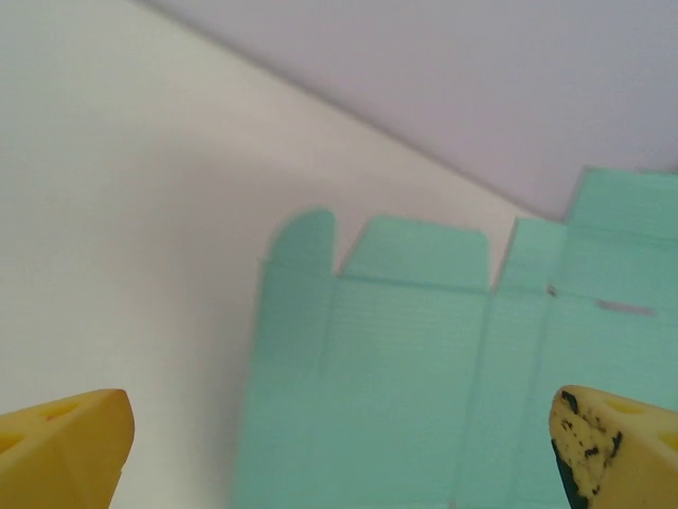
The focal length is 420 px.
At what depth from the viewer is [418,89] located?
1.739 feet

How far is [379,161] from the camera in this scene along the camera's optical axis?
0.537m

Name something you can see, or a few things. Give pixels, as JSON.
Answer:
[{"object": "sheet", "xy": [445, 362]}]

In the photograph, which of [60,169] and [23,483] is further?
[60,169]

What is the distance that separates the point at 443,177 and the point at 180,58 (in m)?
0.393

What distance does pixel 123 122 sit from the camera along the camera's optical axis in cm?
33.3

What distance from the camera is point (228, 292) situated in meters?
0.328

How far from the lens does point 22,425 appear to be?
75 mm

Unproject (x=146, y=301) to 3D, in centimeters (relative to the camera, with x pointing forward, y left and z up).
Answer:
(28.7, 13.1, -3.3)

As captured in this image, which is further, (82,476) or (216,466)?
(216,466)

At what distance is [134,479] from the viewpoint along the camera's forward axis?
0.789 feet

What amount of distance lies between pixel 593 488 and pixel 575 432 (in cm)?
1.0

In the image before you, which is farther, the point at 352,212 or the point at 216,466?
the point at 352,212

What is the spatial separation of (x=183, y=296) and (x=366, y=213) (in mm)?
237

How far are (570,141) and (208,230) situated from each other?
56.0 cm

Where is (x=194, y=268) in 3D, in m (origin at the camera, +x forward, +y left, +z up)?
(0.319, 0.108, -0.011)

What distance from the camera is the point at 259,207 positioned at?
384mm

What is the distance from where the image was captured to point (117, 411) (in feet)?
0.297
